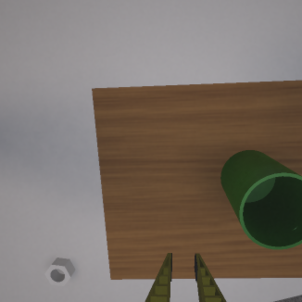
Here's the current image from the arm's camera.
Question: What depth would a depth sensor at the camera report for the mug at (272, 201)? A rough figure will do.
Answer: 30 centimetres, roughly.

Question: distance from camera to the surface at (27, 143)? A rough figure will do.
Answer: It's 35 centimetres away.

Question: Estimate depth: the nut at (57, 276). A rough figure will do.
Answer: The depth is 37 centimetres.

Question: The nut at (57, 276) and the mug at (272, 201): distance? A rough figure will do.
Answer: Roughly 32 centimetres.

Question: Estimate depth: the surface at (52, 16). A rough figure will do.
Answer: Estimated at 32 centimetres.

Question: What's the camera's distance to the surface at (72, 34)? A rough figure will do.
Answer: 32 centimetres from the camera.

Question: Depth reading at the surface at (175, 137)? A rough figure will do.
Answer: I'd say 33 centimetres.

